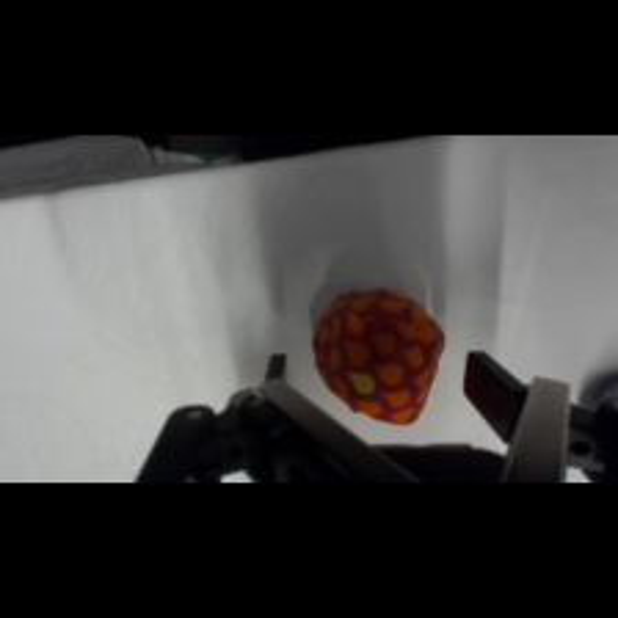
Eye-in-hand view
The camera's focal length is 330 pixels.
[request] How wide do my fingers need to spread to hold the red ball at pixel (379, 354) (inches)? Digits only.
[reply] 2.4
